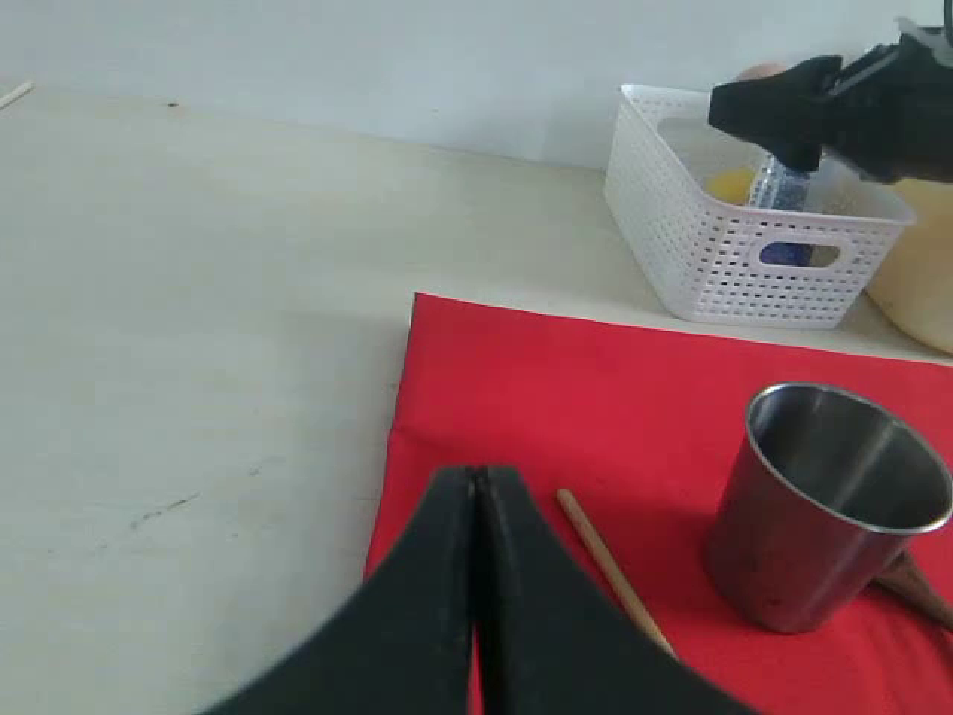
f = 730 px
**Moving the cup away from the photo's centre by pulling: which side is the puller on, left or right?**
right

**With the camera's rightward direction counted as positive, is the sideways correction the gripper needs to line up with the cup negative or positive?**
positive

